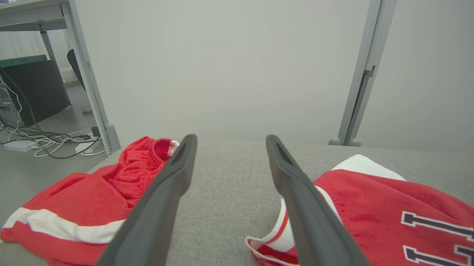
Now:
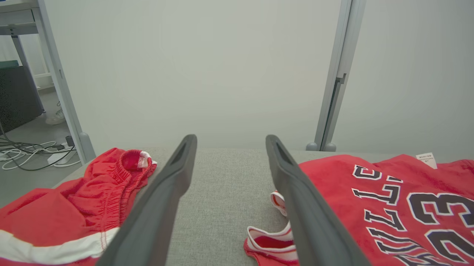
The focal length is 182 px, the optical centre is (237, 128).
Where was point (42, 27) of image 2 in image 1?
[70, 22]
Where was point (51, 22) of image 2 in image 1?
[80, 16]
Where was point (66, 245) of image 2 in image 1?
[111, 225]
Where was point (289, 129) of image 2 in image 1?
[311, 123]
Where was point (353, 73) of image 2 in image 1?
[383, 66]
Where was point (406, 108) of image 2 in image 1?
[438, 102]
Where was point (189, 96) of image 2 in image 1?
[211, 89]
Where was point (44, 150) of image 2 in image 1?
[72, 140]
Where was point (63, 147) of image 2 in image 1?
[89, 137]
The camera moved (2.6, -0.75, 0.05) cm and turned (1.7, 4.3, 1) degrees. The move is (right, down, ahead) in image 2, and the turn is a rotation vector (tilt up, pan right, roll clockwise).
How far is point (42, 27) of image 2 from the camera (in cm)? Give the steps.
Match in image 1: (70, 22)
Lens distortion: too large to triangulate
Estimated depth ~ 64.1 cm
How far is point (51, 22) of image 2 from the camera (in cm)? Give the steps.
Match in image 1: (80, 16)
Lens distortion: too large to triangulate
Estimated depth ~ 59.4 cm
